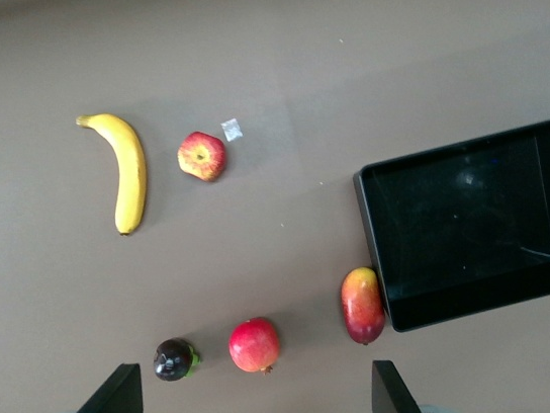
Let me know whether the box at (484, 302) is farther from the camera than 1000 mm.
Answer:
no
What is the distance between the camera and the apple at (200, 155), in millimeters? No need to be exact.
Answer:
565 mm
Find the distance between the small white scrap at (232, 129) and the camera. (Unit: millimeters) No need to be exact.
Answer:
615 mm
Work out how far the small white scrap at (232, 129) is from the banana at (130, 170). (Unit: millimeters) No need to be exact.
Answer:
164 mm
Based on this photo, what's the distance between the box at (484, 302) and the apple at (200, 155), in millimeters? No need to be exact.
Answer:
461 mm
The spot at pixel (283, 314) from the spot at pixel (248, 131), distance, in millimeters? No need to be exact.
Answer:
300 mm
